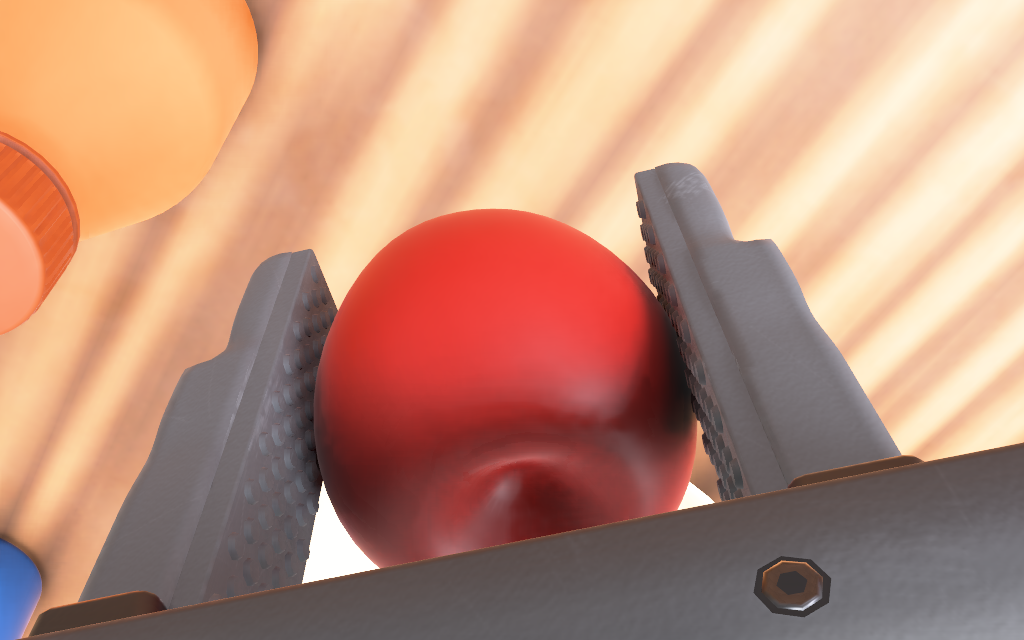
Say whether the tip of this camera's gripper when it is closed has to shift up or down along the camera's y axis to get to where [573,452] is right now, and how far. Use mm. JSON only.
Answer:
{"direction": "down", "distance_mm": 26}

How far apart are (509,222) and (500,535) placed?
4.2 centimetres

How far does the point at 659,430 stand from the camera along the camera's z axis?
4.37 inches

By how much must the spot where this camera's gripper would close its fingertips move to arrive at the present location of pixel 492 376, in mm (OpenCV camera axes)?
(2, 16, -48)

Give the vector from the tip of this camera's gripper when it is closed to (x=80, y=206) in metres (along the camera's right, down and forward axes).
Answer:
(-0.084, -0.013, 0.032)

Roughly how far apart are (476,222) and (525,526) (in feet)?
0.136

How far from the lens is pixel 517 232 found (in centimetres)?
12.0

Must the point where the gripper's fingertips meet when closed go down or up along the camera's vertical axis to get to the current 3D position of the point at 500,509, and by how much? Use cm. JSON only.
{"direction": "down", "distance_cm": 3.5}

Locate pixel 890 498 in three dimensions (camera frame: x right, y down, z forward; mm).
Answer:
(26, 12, 62)

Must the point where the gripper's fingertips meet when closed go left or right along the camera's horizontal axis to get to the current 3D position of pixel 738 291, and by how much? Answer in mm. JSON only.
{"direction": "right", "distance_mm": 32}

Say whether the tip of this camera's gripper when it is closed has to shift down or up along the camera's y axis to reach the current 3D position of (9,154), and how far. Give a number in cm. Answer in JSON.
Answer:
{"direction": "up", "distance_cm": 2.0}

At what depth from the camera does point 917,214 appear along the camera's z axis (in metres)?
0.328

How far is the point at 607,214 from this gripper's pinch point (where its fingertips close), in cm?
17.4

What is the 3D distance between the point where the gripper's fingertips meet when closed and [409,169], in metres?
0.161

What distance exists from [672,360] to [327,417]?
45 mm

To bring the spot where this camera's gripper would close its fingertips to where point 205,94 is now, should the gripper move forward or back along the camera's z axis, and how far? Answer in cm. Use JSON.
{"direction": "forward", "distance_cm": 6.8}

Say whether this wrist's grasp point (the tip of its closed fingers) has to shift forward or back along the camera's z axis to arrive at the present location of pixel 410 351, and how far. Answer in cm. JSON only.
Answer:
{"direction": "back", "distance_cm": 4.4}

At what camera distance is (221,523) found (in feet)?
0.318

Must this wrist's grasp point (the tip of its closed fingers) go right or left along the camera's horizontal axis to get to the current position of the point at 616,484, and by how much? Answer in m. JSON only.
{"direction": "right", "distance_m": 0.017}

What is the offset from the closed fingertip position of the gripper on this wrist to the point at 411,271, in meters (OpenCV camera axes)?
(-0.008, 0.004, -0.036)
